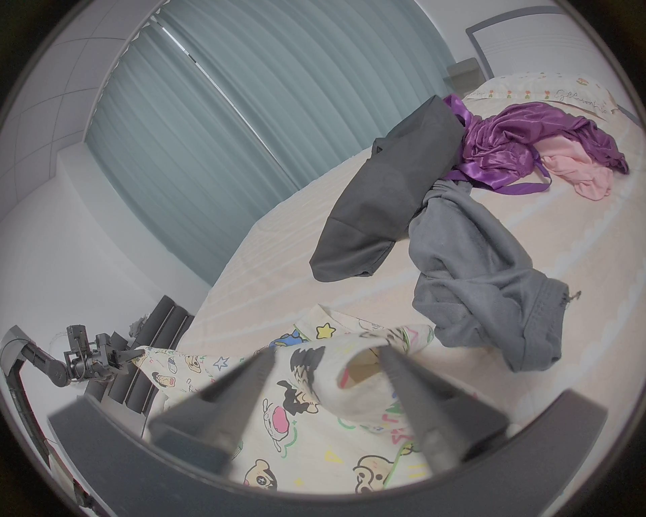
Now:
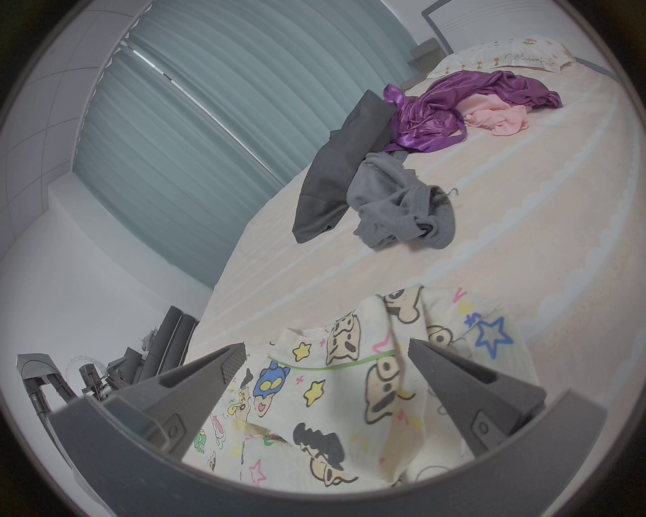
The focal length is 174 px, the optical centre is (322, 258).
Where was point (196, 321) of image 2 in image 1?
[188, 314]
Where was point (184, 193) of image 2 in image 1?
[192, 181]
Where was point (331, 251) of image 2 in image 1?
[369, 318]
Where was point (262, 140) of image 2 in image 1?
[282, 137]
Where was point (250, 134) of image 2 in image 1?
[270, 129]
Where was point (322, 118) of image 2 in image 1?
[349, 124]
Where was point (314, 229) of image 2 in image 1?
[341, 267]
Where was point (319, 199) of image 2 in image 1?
[355, 230]
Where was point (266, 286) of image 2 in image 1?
[268, 331]
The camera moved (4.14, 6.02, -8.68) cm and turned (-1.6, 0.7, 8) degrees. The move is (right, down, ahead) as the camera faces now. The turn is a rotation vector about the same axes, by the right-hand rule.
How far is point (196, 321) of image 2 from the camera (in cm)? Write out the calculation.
Match in image 1: (188, 314)
Lens distortion: too large to triangulate
Estimated depth ≈ 168.4 cm
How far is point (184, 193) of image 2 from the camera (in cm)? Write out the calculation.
Match in image 1: (192, 181)
Lens distortion: too large to triangulate
Estimated depth ≈ 132.4 cm
